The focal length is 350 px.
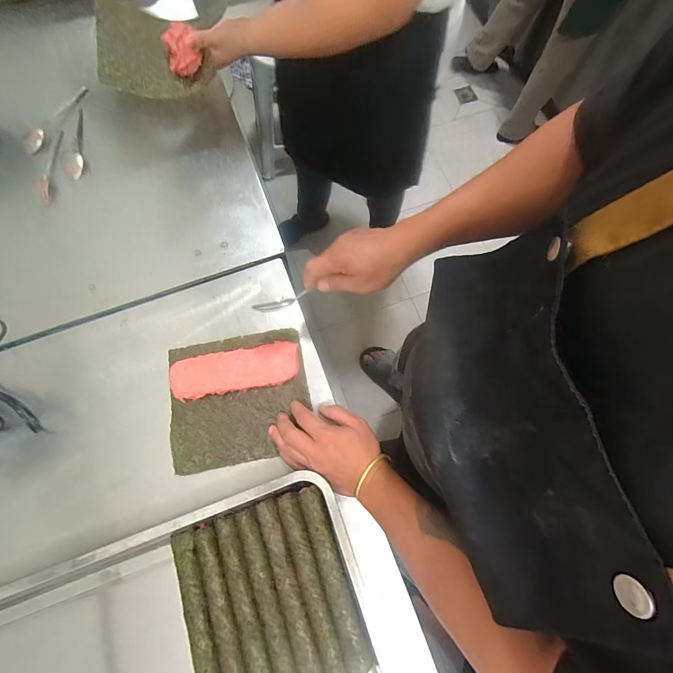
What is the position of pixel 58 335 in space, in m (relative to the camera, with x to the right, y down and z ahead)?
(-0.440, -0.001, 0.548)

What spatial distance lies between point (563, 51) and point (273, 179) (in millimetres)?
1196

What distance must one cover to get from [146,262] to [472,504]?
58.5cm

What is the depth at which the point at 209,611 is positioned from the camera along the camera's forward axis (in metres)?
0.418

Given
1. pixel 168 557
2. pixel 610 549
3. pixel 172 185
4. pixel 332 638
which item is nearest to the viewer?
pixel 610 549

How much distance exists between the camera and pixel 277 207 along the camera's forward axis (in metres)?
1.568

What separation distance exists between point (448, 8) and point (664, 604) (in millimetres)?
845

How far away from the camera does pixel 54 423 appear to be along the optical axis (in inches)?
20.84

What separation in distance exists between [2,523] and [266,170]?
1.466 m

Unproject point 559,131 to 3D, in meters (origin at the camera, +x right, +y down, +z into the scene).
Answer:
(0.218, -0.201, 0.339)

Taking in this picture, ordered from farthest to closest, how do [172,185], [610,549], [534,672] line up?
1. [172,185]
2. [534,672]
3. [610,549]

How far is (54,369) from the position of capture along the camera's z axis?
21.45 inches

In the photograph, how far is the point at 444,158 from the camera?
1.594 metres

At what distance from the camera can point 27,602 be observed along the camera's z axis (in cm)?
44.3

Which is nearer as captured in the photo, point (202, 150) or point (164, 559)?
point (164, 559)

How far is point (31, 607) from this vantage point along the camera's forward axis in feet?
1.447

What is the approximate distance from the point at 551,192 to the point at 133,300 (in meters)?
0.593

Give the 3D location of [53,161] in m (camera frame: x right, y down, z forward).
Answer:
(-0.512, -0.317, 0.627)

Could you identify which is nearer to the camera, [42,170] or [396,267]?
[396,267]

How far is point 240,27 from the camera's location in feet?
1.758

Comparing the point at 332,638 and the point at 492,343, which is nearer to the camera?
the point at 492,343

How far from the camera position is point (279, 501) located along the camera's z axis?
1.479 ft

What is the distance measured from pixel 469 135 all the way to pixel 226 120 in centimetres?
140.9
